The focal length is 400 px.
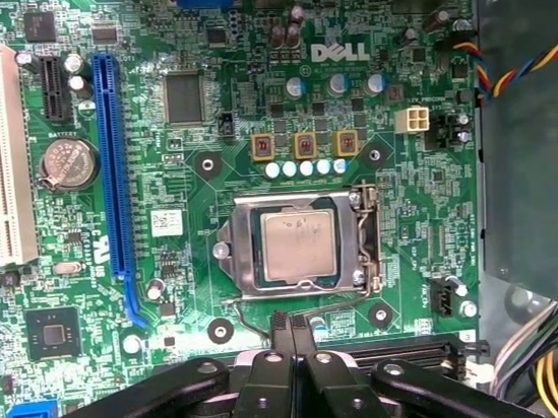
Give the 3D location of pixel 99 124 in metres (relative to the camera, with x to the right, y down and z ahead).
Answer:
(-0.072, -0.034, 0.159)

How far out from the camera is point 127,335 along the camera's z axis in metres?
0.178

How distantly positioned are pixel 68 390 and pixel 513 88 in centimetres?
23.7

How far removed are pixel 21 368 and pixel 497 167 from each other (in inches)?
9.28

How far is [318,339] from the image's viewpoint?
0.611ft

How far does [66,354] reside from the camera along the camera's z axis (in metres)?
0.174

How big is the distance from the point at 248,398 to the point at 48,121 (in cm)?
14.0

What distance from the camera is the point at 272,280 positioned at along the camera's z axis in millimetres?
179

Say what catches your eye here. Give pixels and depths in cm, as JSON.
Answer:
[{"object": "round coin battery", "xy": [65, 163], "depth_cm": 16.2}, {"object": "cpu", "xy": [297, 244], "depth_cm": 17.8}, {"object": "green motherboard", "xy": [202, 288], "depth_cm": 18.0}]

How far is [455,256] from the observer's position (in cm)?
19.4

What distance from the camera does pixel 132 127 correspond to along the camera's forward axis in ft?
0.560

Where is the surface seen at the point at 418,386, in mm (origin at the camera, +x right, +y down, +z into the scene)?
(34, 44, 100)

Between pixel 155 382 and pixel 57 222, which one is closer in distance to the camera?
pixel 155 382

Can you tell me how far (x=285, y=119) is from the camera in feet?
0.584

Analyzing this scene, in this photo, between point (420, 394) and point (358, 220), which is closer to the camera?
point (420, 394)

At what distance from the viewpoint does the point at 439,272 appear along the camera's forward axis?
0.637ft

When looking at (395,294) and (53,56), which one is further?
(395,294)

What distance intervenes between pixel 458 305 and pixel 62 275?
0.183m
